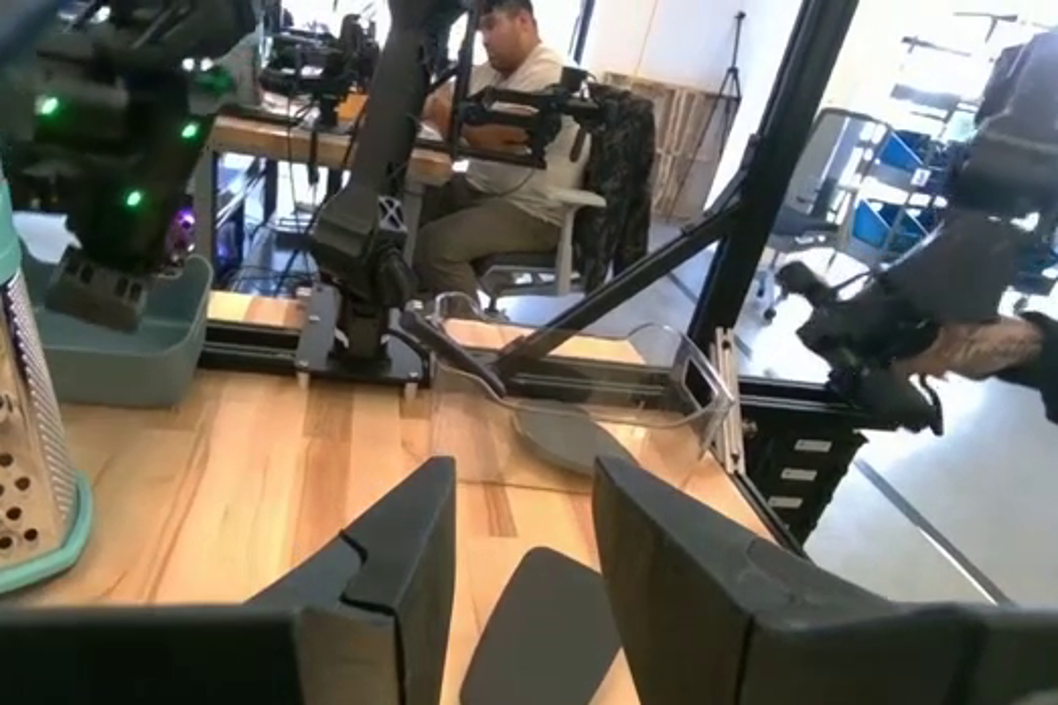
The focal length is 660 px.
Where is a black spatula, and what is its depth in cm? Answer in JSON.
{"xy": [525, 629], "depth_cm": 39.7}
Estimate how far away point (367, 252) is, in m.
0.586
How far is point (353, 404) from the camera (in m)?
0.632
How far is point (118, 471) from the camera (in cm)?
49.1
